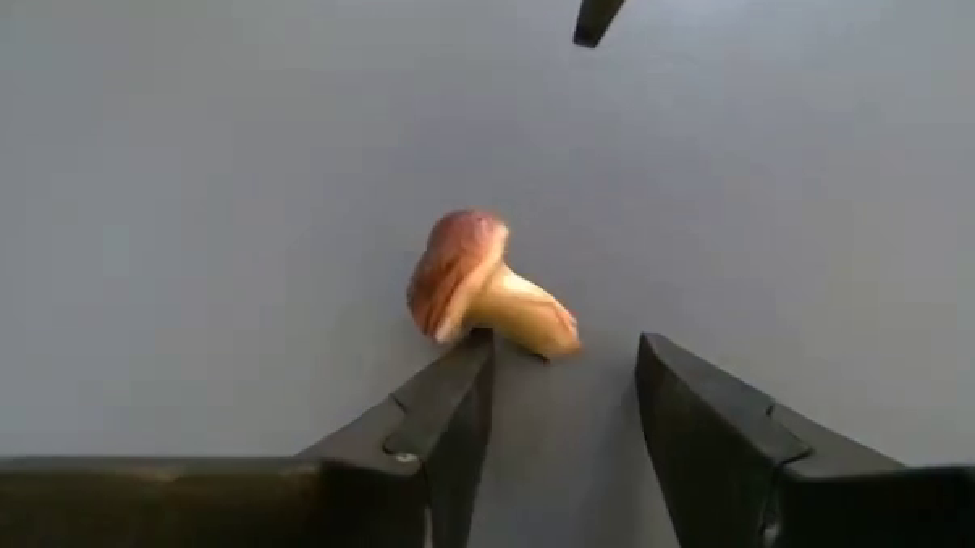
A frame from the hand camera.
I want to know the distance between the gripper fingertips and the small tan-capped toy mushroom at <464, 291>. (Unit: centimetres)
2.8 centimetres.

